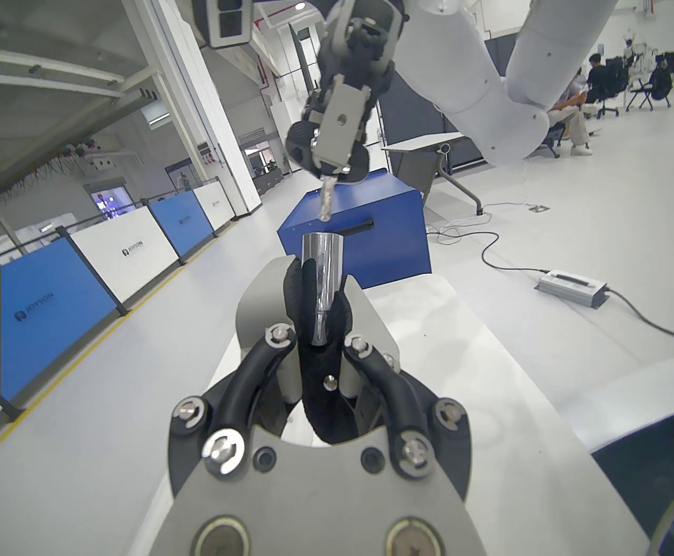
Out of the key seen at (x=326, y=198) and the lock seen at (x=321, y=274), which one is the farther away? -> The key
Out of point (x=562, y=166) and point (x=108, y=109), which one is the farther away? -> Point (x=108, y=109)
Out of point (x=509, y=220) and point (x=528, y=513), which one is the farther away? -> Point (x=509, y=220)
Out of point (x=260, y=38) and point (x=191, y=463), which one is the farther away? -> Point (x=260, y=38)
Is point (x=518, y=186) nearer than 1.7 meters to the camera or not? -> Nope
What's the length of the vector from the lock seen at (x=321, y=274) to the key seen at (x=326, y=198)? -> About 0.07 meters
